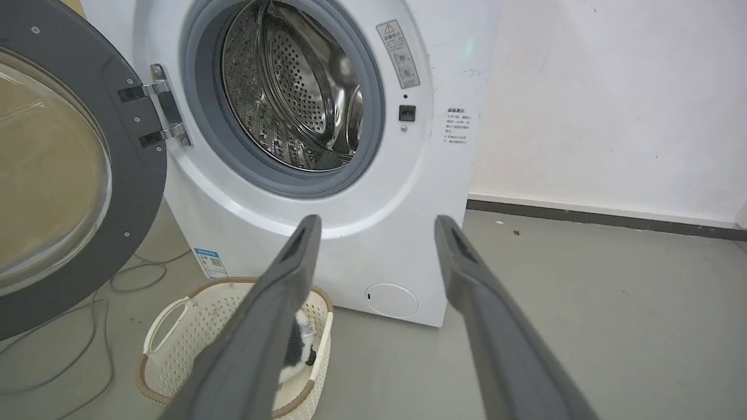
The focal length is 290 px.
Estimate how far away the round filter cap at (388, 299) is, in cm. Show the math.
Actual size ≈ 11.4 cm
Opposite edges: (365, 294), (417, 306)
Size in the image = √((417 − 365)² + (306 − 294)²) = 53 px
Depth = focal length × actual size ÷ size in the image = 290 × 11.4 ÷ 53 = 62.4 cm
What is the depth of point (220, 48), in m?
0.46
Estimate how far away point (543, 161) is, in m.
0.87
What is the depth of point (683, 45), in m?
0.64
